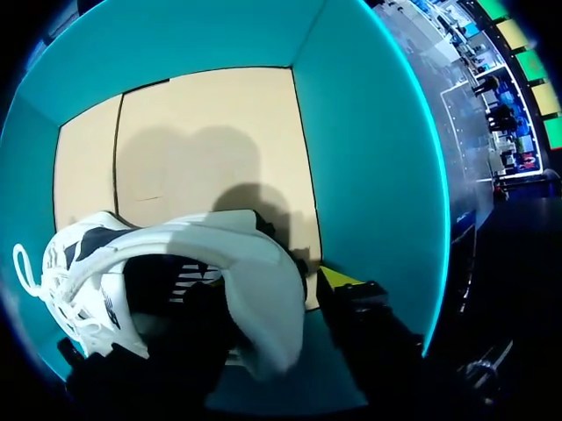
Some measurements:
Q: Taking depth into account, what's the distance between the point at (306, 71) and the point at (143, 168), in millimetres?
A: Just about 189 millimetres.
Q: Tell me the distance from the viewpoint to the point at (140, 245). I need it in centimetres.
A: I'd estimate 6.3 centimetres.
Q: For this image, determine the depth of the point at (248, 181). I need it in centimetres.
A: Its depth is about 17.2 centimetres.
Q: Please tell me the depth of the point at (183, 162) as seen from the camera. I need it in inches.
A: Somewhere near 6.1 inches.
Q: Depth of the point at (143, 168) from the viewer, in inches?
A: I'd estimate 5.6 inches.
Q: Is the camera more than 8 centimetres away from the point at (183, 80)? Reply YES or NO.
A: YES
